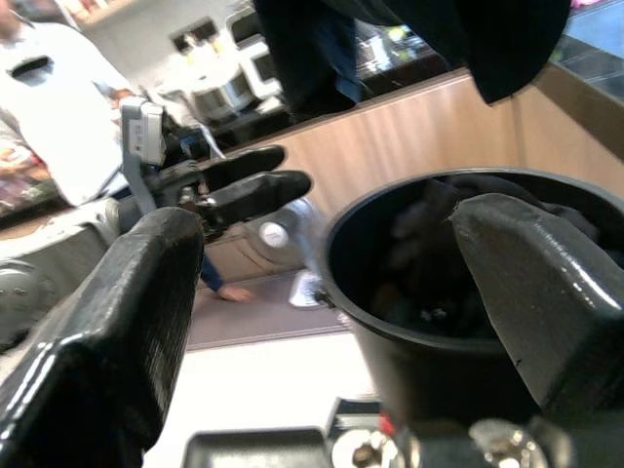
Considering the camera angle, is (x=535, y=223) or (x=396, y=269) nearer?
(x=535, y=223)

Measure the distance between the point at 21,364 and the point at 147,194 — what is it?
0.636ft

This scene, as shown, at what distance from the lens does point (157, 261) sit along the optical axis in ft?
0.227

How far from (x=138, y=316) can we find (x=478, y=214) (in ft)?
0.239

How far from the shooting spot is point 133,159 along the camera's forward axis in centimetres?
22.8

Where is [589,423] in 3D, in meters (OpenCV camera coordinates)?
(0.043, 0.031, 0.061)

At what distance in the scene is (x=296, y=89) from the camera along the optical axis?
54.3cm

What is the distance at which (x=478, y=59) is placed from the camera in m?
0.273

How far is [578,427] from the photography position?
61mm

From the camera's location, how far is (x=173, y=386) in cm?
7.3

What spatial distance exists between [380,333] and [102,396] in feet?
0.837

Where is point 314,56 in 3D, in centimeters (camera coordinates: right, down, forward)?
(0.3, -23.1, 53.0)

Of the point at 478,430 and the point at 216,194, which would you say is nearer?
the point at 478,430

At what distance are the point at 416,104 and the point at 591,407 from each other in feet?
3.844

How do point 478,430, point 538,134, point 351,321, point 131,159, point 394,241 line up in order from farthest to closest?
point 538,134 → point 394,241 → point 351,321 → point 131,159 → point 478,430

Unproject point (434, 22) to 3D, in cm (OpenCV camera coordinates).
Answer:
(8.0, -13.4, 25.7)

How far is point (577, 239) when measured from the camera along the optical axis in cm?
6.9

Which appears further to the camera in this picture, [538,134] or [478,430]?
[538,134]

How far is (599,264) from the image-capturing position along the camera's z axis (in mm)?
63

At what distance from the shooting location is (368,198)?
492mm

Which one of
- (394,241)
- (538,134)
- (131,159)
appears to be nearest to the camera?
(131,159)
